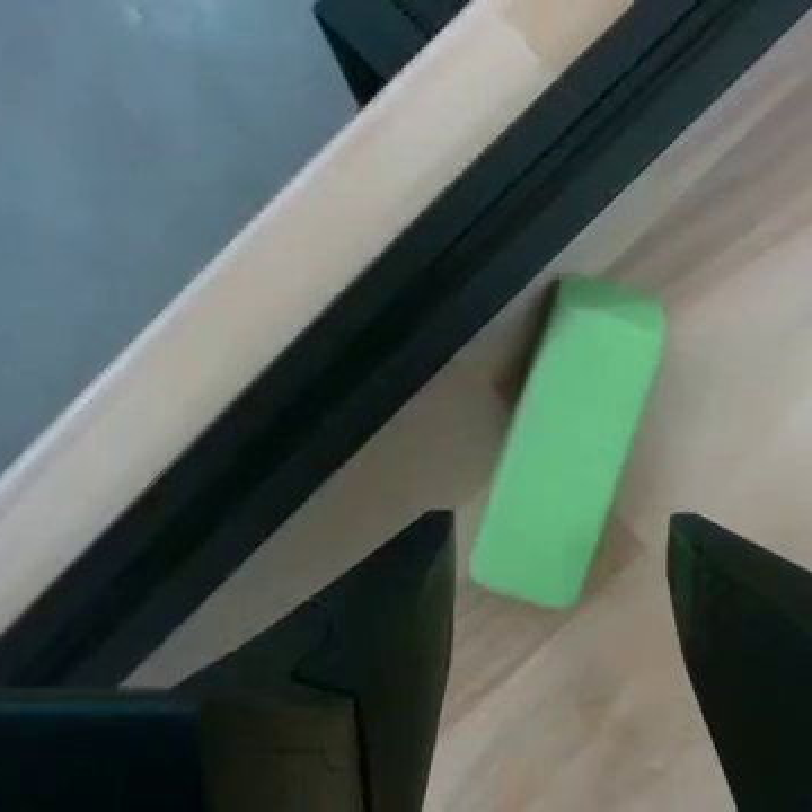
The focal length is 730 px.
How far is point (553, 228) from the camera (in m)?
0.125
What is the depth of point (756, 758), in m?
0.078
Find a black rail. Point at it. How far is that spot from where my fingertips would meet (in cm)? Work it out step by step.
Where the fingertips would meet: at (563, 540), depth: about 11.0 cm
Black rail: at (422, 316), depth: about 12.5 cm
Forward = object depth - fingertip depth = 12.5 - 11.0 = 1.5 cm
Right of the fingertips: about -2.2 cm
Down from the fingertips: about -3.5 cm
Distance = sqrt(forward^2 + right^2 + down^2) = sqrt(1.5^2 + (-2.2)^2 + (-3.5)^2) = 4.4 cm
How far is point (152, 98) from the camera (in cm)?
49.4
